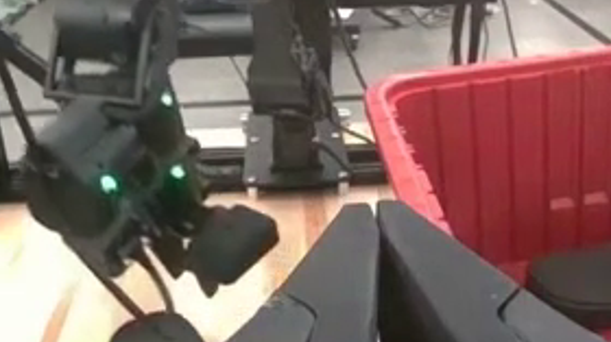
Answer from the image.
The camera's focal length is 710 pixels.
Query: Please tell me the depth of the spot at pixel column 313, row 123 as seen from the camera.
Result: 832 millimeters
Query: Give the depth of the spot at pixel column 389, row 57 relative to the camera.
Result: 3597 millimeters
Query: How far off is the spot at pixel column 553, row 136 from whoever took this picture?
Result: 619 millimeters
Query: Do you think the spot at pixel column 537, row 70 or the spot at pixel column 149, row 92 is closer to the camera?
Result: the spot at pixel column 149, row 92
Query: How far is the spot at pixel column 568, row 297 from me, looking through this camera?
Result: 589 millimeters
